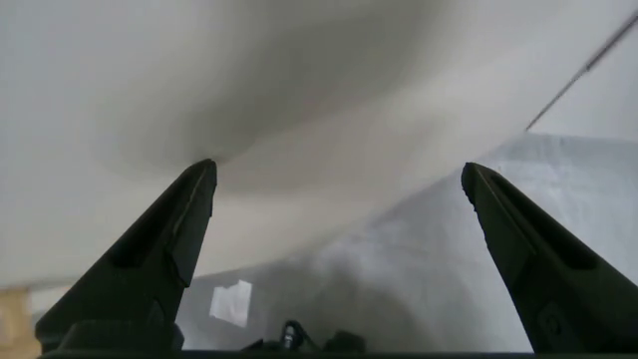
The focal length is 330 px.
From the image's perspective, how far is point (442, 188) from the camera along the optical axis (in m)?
0.647

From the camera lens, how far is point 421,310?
0.620 metres

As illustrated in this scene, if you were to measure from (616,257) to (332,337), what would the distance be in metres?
0.520

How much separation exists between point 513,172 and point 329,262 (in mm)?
402

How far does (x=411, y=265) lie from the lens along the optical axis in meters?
0.641

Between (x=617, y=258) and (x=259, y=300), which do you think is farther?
(x=259, y=300)

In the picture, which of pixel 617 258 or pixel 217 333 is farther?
pixel 217 333

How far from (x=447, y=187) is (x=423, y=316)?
0.251 metres

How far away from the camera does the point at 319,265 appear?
707 mm

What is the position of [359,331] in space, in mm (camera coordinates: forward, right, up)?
(655, 84, -310)

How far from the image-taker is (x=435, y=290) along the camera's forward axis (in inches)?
24.29

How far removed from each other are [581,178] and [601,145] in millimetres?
71

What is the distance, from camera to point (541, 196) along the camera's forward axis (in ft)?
1.917

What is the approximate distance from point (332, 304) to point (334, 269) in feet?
0.235

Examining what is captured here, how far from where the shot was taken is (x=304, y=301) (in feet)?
2.317

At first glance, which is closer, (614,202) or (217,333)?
(614,202)

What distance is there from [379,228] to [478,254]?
0.188 m

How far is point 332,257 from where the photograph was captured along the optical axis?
27.56 inches

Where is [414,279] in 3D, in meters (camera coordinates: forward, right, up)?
(0.634, 0.188, -0.199)

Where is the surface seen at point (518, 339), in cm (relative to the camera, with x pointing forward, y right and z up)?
(55.6, 34.5, -27.8)

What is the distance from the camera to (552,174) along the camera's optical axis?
58.5 centimetres
